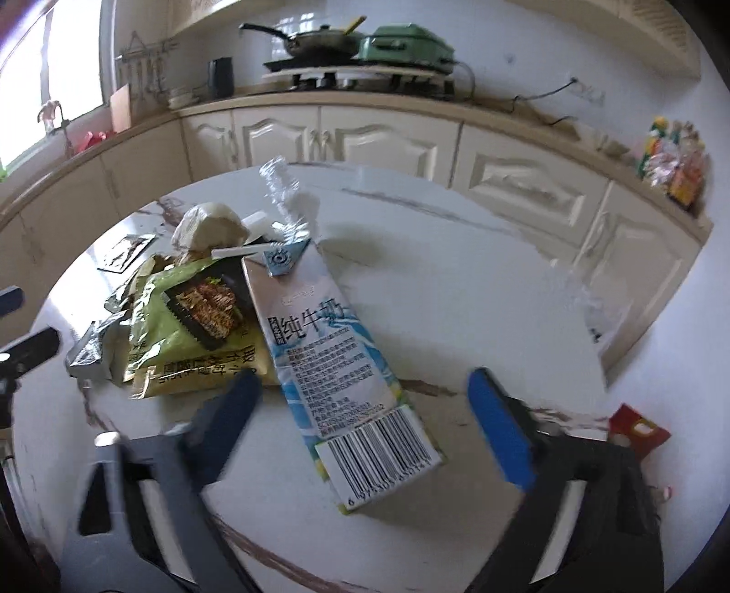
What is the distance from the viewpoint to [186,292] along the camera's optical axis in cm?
15.1

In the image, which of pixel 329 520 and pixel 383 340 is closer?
pixel 329 520

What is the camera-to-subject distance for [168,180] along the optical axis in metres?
1.00

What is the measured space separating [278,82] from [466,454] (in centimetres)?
167.5

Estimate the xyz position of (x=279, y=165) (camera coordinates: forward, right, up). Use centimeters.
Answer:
(22.4, -7.2, 11.2)

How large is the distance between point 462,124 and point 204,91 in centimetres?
160.4

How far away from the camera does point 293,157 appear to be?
0.83 metres

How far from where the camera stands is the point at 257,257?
0.13 m

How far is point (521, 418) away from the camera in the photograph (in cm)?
7.0

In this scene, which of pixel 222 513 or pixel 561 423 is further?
pixel 561 423

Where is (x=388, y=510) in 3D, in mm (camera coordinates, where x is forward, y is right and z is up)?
(98, 12, -98)

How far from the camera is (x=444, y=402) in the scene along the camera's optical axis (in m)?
0.14

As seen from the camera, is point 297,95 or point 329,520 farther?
point 297,95

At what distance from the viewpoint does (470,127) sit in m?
0.55

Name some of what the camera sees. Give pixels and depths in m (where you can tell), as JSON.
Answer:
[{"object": "red scrap", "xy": [639, 429]}, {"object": "milk carton", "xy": [340, 365], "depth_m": 0.099}]

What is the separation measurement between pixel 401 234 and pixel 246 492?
0.764 feet

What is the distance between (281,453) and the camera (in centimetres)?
11.6

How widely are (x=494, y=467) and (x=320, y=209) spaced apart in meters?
0.27
